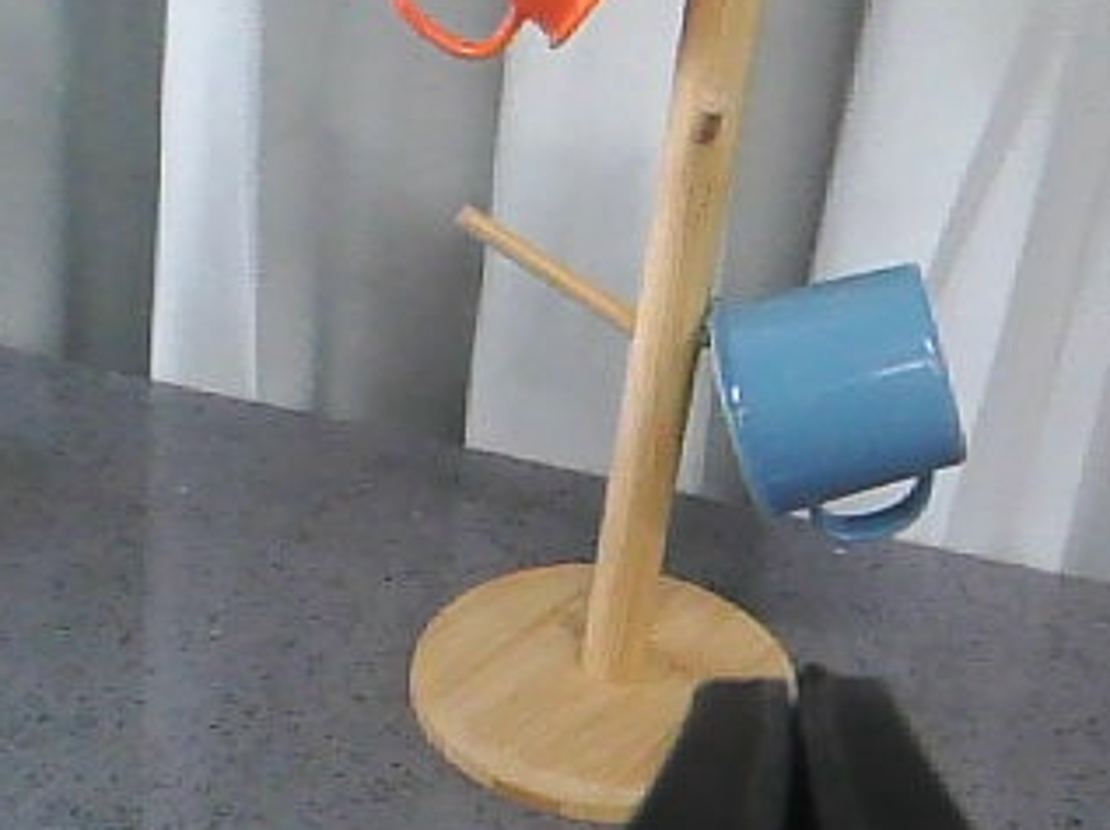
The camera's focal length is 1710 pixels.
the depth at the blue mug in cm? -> The camera sees the blue mug at a depth of 51 centimetres.
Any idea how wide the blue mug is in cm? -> The real-world width of the blue mug is close to 7 centimetres.
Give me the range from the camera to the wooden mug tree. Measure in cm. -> The image puts the wooden mug tree at a depth of 56 centimetres.
